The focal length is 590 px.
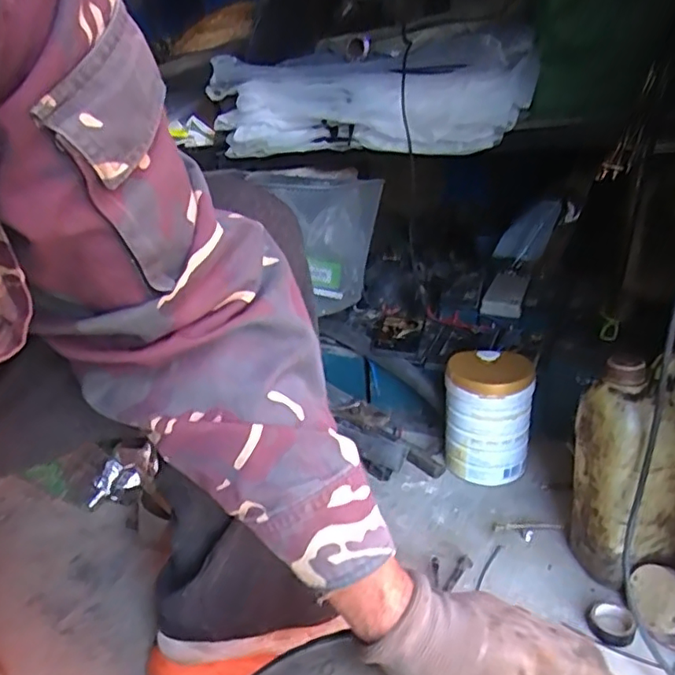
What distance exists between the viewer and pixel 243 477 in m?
0.354

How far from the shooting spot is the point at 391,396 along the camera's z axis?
40.61 inches

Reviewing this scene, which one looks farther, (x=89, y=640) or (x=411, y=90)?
(x=411, y=90)

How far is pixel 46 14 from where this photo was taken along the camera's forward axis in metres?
0.214

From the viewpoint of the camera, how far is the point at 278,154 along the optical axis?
114.1 centimetres

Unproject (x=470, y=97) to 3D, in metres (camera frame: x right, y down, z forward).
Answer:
(0.211, -0.379, 0.934)

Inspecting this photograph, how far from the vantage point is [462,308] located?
42.93 inches

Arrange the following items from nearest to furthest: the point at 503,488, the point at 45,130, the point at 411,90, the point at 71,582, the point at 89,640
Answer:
1. the point at 45,130
2. the point at 89,640
3. the point at 71,582
4. the point at 503,488
5. the point at 411,90

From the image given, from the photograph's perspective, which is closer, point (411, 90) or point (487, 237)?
point (411, 90)

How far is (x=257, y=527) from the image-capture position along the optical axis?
36.4cm

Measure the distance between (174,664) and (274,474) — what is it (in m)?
0.371

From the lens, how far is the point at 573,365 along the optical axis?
0.885 meters

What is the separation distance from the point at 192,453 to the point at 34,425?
171 mm

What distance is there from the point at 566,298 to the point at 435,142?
350mm

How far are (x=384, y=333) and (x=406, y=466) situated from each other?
9.61 inches

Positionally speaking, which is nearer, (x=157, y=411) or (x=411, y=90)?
(x=157, y=411)

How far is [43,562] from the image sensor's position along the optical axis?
80.1cm

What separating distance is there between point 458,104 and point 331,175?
280mm

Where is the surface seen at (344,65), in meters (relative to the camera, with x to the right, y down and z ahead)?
(0.014, -0.498, 1.081)

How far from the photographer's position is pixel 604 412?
2.052 ft

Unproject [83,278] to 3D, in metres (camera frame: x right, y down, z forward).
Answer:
(-0.124, -0.029, 0.288)

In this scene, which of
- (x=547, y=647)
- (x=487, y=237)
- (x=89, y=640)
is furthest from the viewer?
(x=487, y=237)

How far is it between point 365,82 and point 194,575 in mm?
819
